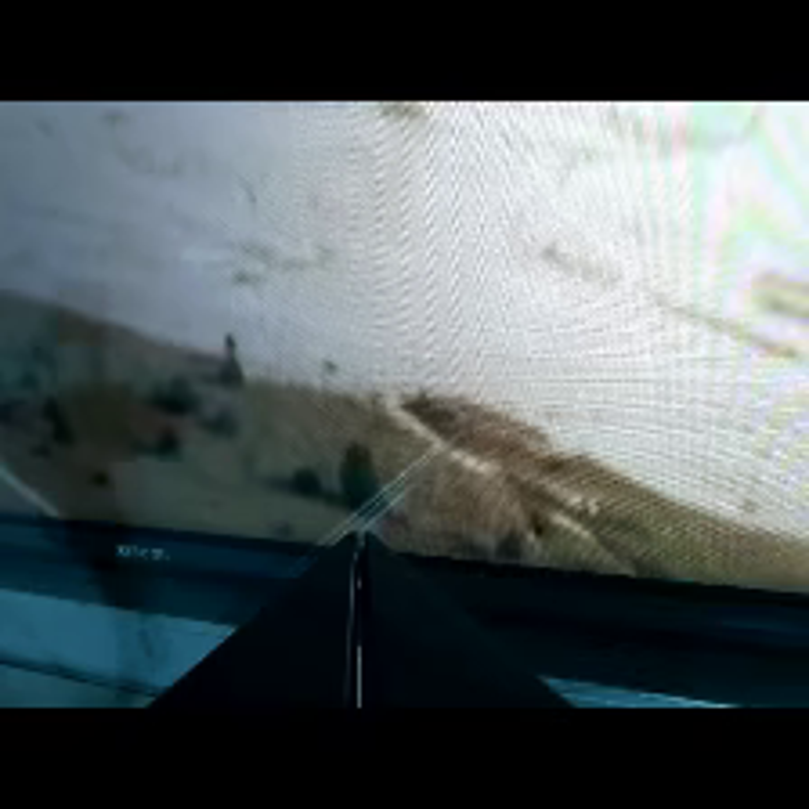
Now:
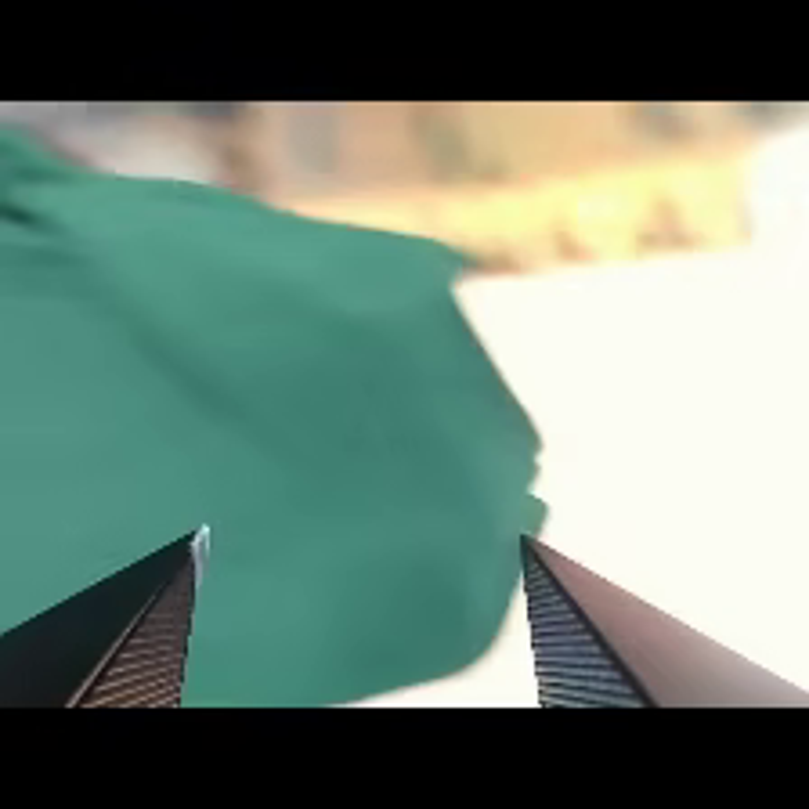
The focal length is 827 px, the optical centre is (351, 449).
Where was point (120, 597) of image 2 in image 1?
on the gripper
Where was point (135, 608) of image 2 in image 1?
on the gripper
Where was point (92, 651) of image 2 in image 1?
on the gripper
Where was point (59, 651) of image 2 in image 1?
on the gripper
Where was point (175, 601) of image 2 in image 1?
on the gripper
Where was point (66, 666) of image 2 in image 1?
on the gripper
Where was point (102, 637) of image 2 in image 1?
on the gripper
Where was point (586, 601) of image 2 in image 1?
on the gripper
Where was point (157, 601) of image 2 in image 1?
on the gripper
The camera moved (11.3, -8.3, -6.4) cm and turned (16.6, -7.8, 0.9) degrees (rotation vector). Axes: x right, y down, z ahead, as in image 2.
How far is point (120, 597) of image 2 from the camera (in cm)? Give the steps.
In image 1: it moves with the camera, so can't triangulate
Estimated depth ~ 15.5 cm
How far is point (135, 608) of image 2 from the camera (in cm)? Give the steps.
In image 1: it moves with the camera, so can't triangulate
Estimated depth ~ 15.2 cm
